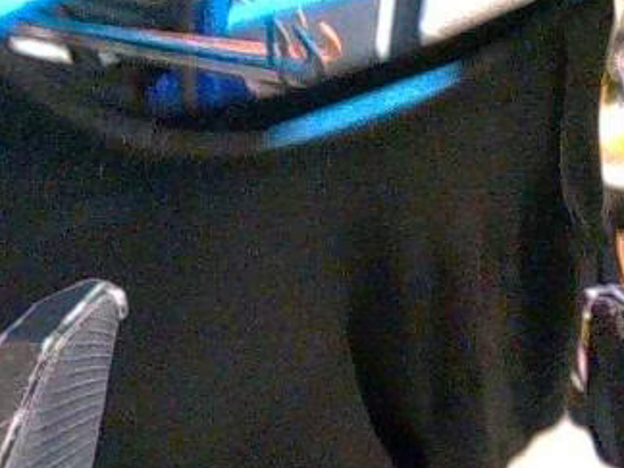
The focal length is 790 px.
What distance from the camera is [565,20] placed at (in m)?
0.31

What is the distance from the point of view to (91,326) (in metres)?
0.10

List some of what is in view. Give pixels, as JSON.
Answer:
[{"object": "black cloth", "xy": [311, 328]}]

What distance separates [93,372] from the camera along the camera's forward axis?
0.10m

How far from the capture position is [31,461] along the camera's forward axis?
76mm
